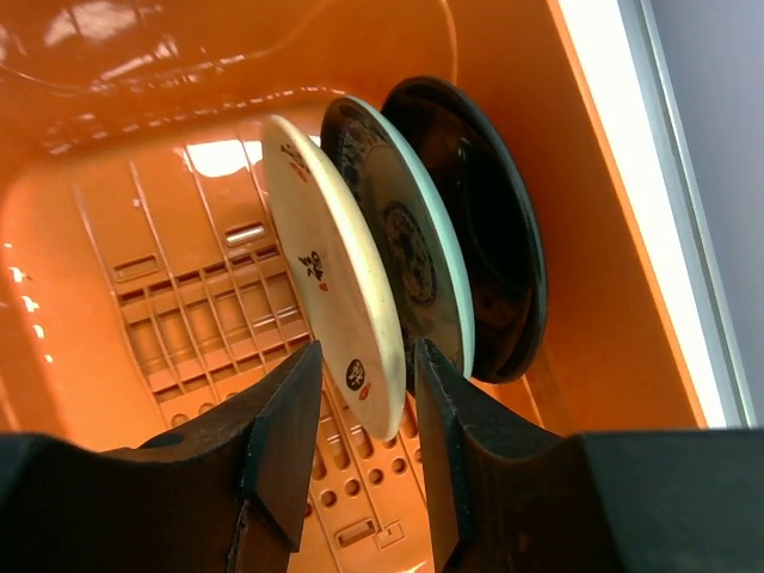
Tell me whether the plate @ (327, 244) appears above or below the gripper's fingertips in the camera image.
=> above
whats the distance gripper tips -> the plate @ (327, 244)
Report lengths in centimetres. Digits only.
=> 4.6
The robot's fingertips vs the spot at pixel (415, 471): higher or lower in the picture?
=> higher
